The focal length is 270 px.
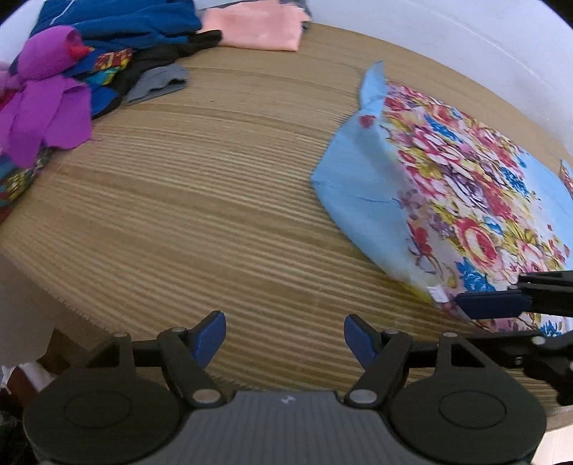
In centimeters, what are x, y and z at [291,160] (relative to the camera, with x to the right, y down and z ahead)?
(0.3, -8.5, 25.0)

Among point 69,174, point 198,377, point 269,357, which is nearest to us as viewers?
point 198,377

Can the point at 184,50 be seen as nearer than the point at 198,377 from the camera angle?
No

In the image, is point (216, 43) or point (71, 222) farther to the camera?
point (216, 43)

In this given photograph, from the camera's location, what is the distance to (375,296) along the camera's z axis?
0.621 feet

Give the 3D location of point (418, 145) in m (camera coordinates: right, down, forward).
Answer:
(0.165, -0.131, 0.292)

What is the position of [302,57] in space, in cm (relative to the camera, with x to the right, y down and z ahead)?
(2.5, -34.5, 39.3)

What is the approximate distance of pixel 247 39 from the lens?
39.6 centimetres

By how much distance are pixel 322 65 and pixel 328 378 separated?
0.462m

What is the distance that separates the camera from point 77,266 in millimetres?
173

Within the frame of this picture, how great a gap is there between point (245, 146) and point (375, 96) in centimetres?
23.1

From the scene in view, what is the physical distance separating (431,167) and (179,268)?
0.932 feet

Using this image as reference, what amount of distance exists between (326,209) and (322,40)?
19.88 inches

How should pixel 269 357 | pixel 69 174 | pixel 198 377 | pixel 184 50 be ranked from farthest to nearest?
pixel 184 50 > pixel 69 174 > pixel 269 357 > pixel 198 377

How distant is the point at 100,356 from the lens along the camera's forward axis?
0.224ft

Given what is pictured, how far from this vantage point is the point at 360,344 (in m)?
0.110

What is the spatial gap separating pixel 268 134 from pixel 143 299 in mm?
203

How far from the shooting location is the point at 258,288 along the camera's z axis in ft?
0.605

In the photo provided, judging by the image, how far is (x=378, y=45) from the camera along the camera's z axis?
51.0cm

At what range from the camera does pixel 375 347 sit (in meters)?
0.095

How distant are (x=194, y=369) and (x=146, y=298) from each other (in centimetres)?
12.7

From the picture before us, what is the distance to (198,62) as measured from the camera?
1.181ft
